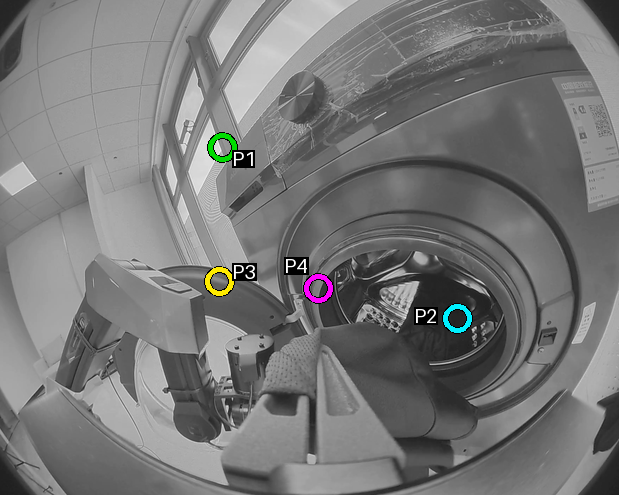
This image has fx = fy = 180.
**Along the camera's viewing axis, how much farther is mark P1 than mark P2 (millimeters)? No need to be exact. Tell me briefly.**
The gap is 813 millimetres.

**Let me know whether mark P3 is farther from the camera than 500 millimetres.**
nope

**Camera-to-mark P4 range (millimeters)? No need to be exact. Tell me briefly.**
Roughly 290 millimetres.

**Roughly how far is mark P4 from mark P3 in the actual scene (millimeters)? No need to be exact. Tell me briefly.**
approx 172 millimetres

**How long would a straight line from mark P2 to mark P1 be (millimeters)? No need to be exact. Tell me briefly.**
1630 millimetres

